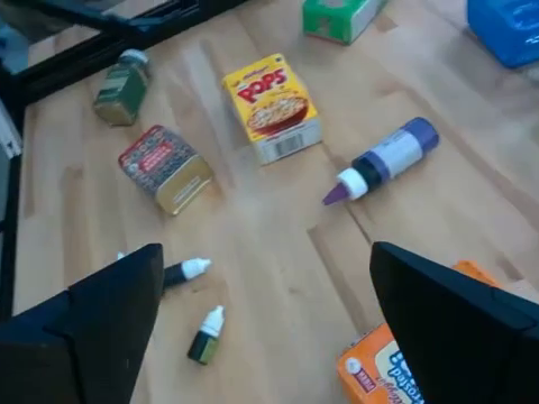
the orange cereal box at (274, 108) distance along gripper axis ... 29.1 centimetres.
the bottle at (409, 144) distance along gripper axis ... 22.6 centimetres.
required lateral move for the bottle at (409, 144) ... Right.
